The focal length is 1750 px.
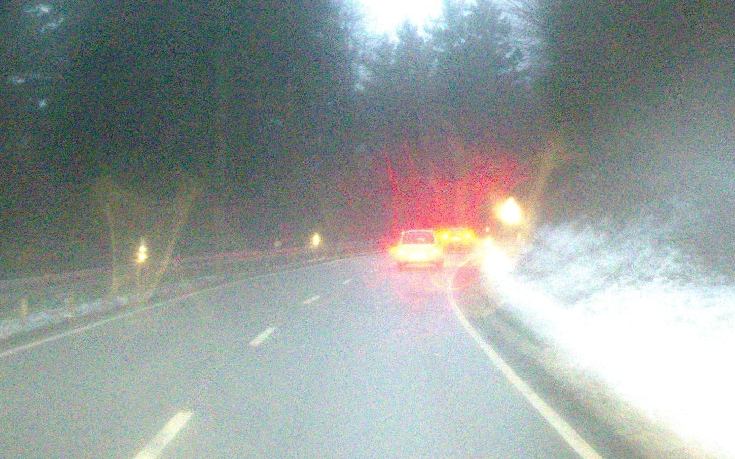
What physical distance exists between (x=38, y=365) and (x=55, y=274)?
25.0 metres

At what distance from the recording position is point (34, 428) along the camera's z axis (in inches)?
515

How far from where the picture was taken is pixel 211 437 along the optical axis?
12.7 m

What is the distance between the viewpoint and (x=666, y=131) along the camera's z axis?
43251 mm

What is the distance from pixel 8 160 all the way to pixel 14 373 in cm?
2556

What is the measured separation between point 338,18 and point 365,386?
1799 inches

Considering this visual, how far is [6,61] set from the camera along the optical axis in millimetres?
39155

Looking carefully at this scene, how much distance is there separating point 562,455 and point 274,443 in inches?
79.5

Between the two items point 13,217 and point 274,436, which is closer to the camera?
point 274,436

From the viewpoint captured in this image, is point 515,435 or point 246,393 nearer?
point 515,435

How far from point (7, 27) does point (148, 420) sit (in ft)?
89.6

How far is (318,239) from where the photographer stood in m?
78.2

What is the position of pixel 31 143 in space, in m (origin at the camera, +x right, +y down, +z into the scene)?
(-8.32, -2.11, 43.31)

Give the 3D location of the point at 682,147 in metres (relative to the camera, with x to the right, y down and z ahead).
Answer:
(6.96, -1.81, 38.68)

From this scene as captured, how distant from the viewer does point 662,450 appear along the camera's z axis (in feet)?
40.1

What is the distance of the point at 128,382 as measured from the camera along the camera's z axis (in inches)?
675

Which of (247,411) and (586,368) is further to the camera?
(586,368)

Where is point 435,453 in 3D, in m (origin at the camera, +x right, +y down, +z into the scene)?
(0.46, 1.53, 11.98)

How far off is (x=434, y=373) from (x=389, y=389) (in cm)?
262

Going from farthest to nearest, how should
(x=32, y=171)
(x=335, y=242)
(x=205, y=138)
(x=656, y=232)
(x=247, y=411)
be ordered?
1. (x=335, y=242)
2. (x=205, y=138)
3. (x=32, y=171)
4. (x=656, y=232)
5. (x=247, y=411)

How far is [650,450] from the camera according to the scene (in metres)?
12.3

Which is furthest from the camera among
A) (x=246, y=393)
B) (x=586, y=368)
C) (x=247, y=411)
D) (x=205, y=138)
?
(x=205, y=138)

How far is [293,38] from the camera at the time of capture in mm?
60659
